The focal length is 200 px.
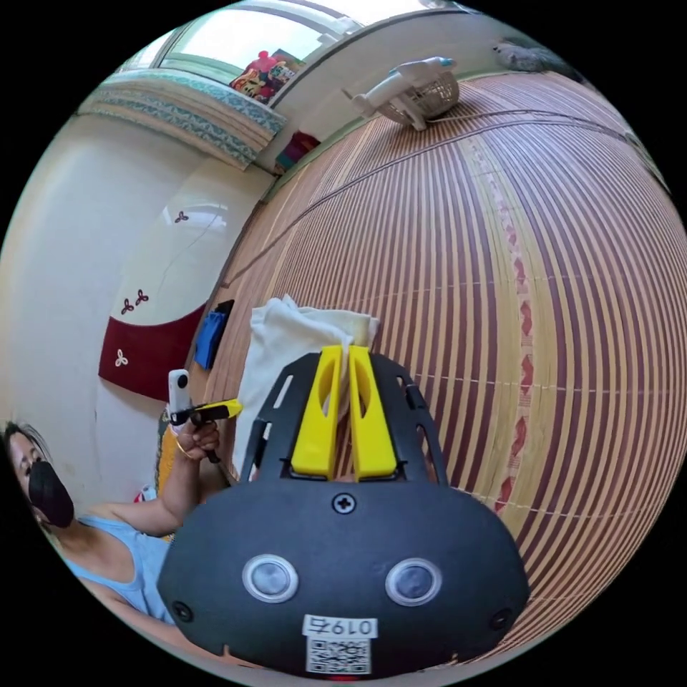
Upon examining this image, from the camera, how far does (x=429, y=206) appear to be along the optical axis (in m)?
0.189

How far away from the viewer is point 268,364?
0.307 m

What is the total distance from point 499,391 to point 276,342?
0.915 ft

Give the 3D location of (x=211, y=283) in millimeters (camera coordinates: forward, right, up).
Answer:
(1023, -798, 399)

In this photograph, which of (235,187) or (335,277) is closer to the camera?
(335,277)

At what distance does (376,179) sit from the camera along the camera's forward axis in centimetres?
28.8

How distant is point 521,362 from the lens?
0.099 metres

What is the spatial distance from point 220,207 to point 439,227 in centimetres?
150.9

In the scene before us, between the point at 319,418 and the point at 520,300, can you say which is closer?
the point at 319,418

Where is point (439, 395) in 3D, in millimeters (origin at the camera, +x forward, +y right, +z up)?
(137, 72, -34)

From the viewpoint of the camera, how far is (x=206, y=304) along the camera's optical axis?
3.320 feet

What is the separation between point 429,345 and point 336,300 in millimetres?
143

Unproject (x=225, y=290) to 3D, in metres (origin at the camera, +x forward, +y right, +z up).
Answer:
(1.009, -0.680, 0.342)

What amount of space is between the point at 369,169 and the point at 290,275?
296 millimetres

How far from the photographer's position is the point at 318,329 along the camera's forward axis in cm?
21.1

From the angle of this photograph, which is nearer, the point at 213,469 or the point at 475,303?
the point at 475,303

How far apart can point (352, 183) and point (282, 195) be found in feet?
2.621

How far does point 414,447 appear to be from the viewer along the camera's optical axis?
63 mm

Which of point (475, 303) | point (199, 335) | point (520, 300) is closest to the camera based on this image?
point (520, 300)

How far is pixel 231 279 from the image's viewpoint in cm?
97.0

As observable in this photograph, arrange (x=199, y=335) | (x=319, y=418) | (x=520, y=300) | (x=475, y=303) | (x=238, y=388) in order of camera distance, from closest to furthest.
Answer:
(x=319, y=418)
(x=520, y=300)
(x=475, y=303)
(x=238, y=388)
(x=199, y=335)

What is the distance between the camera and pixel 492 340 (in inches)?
4.63

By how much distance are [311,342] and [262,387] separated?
140 millimetres
